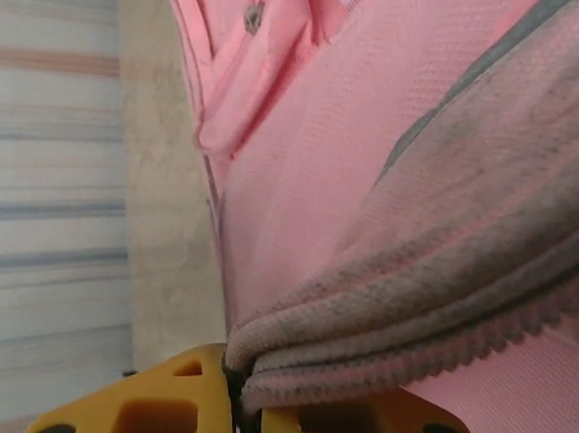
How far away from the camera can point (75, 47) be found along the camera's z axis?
735mm

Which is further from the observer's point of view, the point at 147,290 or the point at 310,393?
the point at 147,290

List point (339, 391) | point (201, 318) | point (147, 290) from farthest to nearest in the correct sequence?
point (147, 290) → point (201, 318) → point (339, 391)

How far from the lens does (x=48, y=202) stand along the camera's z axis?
0.707 meters

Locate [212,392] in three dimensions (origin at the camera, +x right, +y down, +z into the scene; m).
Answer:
(-0.011, 0.025, 0.073)

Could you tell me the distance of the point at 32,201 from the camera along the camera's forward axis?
69.6 cm

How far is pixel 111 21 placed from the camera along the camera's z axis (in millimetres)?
763

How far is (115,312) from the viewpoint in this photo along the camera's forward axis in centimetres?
74.8

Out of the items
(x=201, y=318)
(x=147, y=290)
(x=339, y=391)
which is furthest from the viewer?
(x=147, y=290)

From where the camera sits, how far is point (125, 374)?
2.467 ft

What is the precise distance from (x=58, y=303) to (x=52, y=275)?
42mm

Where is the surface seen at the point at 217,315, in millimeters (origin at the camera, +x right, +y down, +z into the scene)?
(-65, 88, 455)

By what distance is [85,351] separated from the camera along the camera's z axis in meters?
0.724

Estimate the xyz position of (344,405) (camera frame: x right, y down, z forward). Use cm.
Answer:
(0.8, 2.7, 7.5)

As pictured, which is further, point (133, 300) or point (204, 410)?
point (133, 300)

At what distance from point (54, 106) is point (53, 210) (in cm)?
15.6

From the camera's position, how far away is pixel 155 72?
58.3 cm

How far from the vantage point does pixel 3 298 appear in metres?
0.673

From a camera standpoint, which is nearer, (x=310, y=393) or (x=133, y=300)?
(x=310, y=393)

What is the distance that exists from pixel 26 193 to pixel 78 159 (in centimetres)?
8.8

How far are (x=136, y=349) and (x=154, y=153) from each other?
28.6cm

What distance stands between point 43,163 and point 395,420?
0.746m

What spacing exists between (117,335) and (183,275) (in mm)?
291
